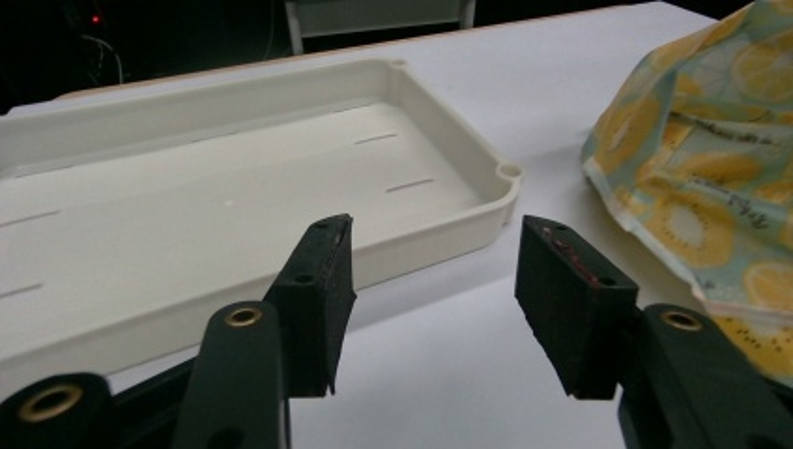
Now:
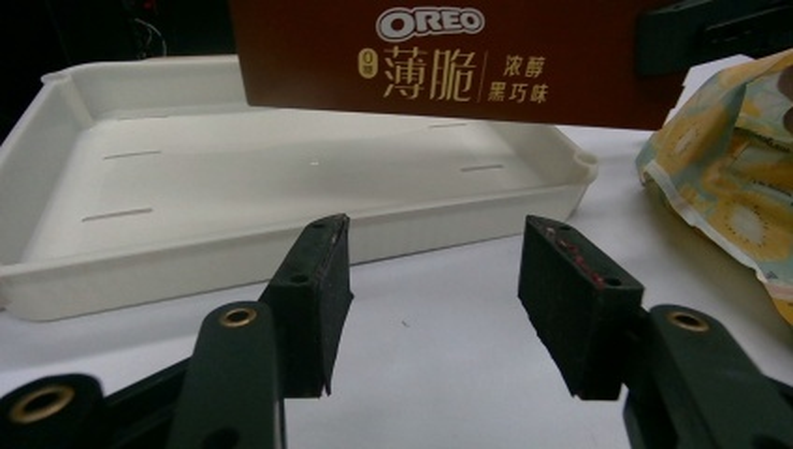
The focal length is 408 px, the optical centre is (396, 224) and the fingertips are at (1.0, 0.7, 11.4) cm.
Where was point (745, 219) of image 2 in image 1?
[683, 220]
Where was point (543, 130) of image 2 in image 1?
[468, 137]
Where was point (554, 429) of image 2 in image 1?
out of view
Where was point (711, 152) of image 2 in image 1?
[645, 147]
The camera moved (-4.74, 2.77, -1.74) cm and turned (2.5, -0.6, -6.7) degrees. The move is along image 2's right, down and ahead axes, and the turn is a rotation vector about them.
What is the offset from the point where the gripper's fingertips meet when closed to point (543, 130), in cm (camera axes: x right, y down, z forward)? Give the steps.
In image 1: (468, 137)
Lens distortion: small
Without the rotation = (468, 137) rotated by (-2.5, 0.6, 6.7) degrees = (480, 164)
Shift in x = 480 - 543 = -63 px
Pixels from centre = 480 - 396 = 84 px
Depth = (focal length * move right - pixels from centre * move ahead) / shift = (408 * (-4.74) - 84 * (-1.74)) / (-63) = (-1933.92 - (-146.16)) / (-63) = -1787.76 / (-63) = 28.4 cm
Right of the camera = (x - centre x) * depth / focal length = (543 - 396) * 28.4 / 408 = 10.2 cm
Down from the camera = (y - centre y) * depth / focal length = (130 - 224) * 28.4 / 408 = -6.5 cm
From the fingertips = (right, down, depth) - fingertips = (10.2, -6.5, 28.4) - (1.0, 0.7, 11.4) = (9.2, -7.2, 17.0) cm
Is that point where the fingertips would close? no
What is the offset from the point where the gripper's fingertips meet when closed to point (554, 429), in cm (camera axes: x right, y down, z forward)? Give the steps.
In image 1: out of view, so can't triangulate
Depth by eye ≈ 16.4 cm
Right of the camera = (x - centre x) * depth / focal length = (554 - 396) * 16.4 / 408 = 6.4 cm
Down from the camera = (y - centre y) * depth / focal length = (429 - 224) * 16.4 / 408 = 8.2 cm
From the fingertips = (right, down, depth) - fingertips = (6.4, 8.2, 16.4) - (1.0, 0.7, 11.4) = (5.4, 7.5, 5.0) cm
Is that point where the fingertips would close? no
